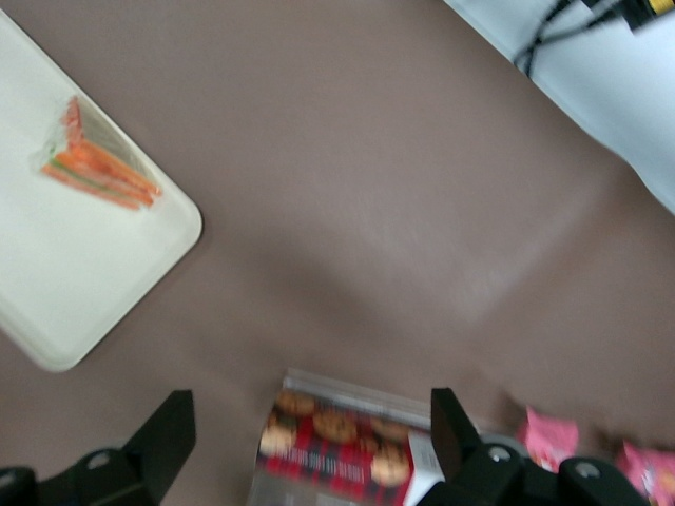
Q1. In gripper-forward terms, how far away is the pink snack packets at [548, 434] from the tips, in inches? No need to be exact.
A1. 10 inches

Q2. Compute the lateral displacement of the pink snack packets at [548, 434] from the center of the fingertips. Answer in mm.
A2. right 224 millimetres

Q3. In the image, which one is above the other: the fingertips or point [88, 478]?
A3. the fingertips

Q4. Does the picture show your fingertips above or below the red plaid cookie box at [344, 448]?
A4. above

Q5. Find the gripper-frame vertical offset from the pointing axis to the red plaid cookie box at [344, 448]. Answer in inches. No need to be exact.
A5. down 6 inches

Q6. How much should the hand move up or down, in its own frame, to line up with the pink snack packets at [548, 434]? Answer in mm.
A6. down 169 millimetres

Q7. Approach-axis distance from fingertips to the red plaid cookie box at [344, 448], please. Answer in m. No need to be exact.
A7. 0.20 metres

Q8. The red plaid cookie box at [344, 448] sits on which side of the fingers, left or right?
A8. right

